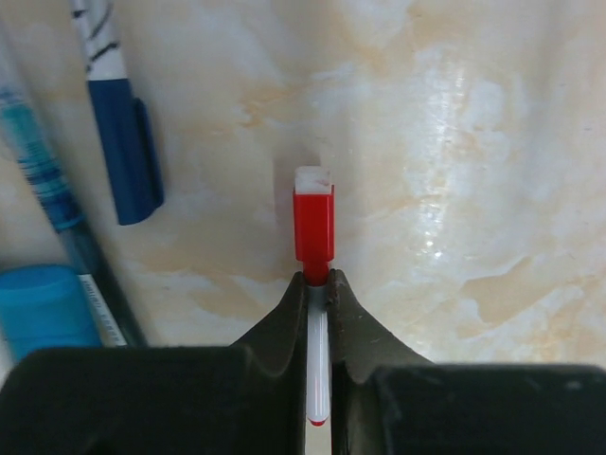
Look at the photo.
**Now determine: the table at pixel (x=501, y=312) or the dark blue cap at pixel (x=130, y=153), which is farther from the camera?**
The table is the more distant one.

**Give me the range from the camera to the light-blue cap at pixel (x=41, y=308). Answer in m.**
Roughly 0.129 m from the viewpoint.

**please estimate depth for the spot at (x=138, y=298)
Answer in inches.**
That's 5.8 in.

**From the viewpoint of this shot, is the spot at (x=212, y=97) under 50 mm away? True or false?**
false

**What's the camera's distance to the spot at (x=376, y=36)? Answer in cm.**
Maybe 12.2 cm.

